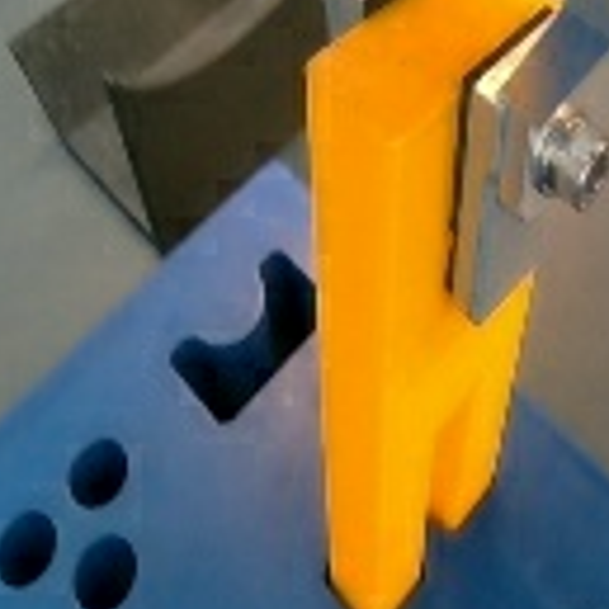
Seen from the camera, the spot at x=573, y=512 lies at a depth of 21.3 cm.
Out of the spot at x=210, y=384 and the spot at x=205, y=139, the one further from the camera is the spot at x=205, y=139.
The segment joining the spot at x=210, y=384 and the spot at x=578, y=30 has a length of 19.0 cm.
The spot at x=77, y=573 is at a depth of 22.4 cm.
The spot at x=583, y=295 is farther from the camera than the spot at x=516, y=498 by 9.2 cm.
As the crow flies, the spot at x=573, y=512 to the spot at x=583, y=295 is 11.5 cm.
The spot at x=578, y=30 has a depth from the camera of 10.1 cm.
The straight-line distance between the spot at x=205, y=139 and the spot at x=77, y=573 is 15.6 cm.
